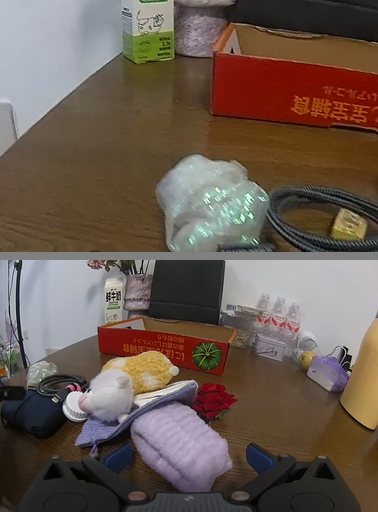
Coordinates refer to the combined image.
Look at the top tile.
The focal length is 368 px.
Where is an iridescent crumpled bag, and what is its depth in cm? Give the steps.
Location: (210, 205)
Opposite edges: (163, 216), (266, 193)
Size in pixels = √((266 − 163)² + (216 − 193)²) = 106 px
Real size ≈ 5.8 cm
Distance = focal length × real size ÷ size in pixels = 368 × 5.8 ÷ 106 = 20.1 cm
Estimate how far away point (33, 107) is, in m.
0.818
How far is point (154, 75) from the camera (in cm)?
52.1
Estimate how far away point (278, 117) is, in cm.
39.1
